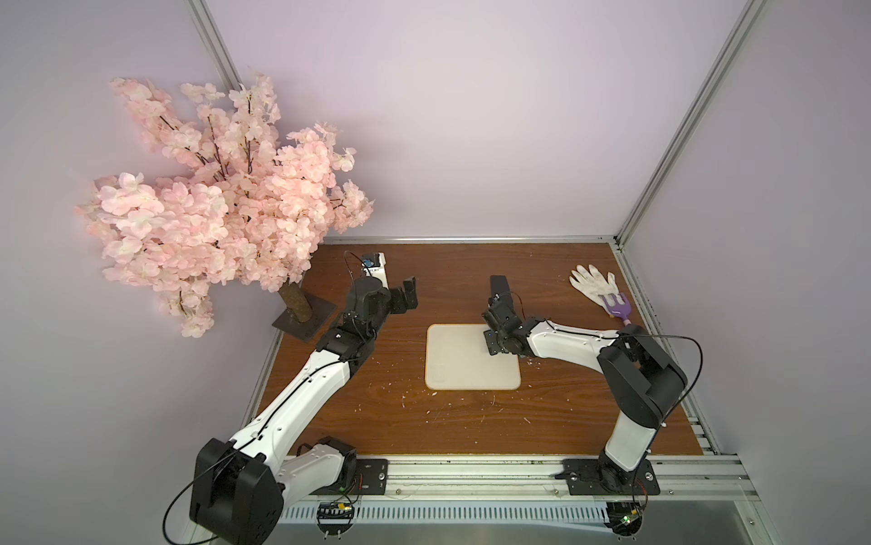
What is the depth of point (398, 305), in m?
0.720
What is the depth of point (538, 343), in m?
0.642
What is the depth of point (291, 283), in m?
0.835
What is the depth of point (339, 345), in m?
0.566
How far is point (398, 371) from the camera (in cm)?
92.2
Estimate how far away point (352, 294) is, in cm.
57.4
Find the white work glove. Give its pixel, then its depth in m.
(588, 283), 1.103 m
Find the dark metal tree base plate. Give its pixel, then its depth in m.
(286, 323), 1.024 m
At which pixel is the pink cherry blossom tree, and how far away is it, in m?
(281, 194), 0.652 m
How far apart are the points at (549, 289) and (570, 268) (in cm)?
12.1
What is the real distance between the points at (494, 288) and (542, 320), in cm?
42.3
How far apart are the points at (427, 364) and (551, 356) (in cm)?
40.0
